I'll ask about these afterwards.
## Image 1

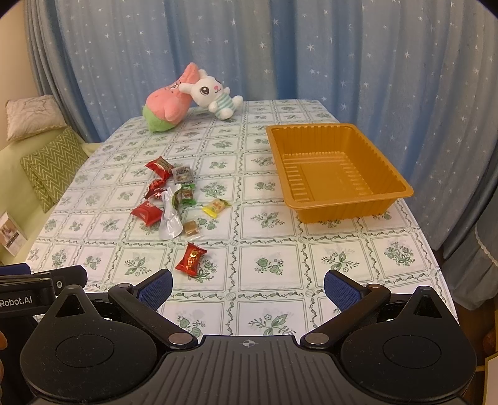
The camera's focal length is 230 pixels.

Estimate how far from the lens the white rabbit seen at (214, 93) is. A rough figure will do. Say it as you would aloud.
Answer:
Sixty-three centimetres
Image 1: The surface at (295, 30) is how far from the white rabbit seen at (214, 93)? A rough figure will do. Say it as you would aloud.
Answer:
Forty-three centimetres
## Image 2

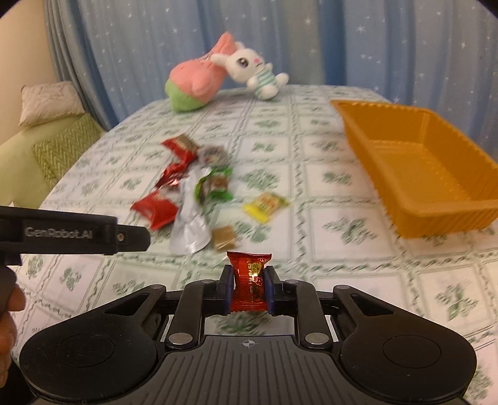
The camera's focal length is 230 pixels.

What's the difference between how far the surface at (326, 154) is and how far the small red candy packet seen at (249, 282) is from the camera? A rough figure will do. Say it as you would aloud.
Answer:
Nineteen centimetres
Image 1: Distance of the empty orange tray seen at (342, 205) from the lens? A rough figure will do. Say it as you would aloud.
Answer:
Thirty-two centimetres
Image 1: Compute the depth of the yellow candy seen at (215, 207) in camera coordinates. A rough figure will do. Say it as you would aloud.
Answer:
Thirty-nine centimetres
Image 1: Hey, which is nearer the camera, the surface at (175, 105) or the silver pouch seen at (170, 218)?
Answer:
The silver pouch seen at (170, 218)
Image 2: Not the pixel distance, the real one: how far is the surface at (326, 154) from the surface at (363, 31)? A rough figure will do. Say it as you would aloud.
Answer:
Sixty centimetres
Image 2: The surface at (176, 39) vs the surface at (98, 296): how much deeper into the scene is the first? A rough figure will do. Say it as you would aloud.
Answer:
Fifty-four centimetres
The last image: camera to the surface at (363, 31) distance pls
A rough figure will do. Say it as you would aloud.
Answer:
Fifty-one centimetres
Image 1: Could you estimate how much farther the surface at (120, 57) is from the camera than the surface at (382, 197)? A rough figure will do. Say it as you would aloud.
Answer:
Fifty-three centimetres
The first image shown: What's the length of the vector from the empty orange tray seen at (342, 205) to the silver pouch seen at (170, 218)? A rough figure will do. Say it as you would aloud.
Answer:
Twenty-seven centimetres
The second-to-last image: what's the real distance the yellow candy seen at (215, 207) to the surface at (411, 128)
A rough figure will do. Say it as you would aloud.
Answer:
Eighty-five centimetres
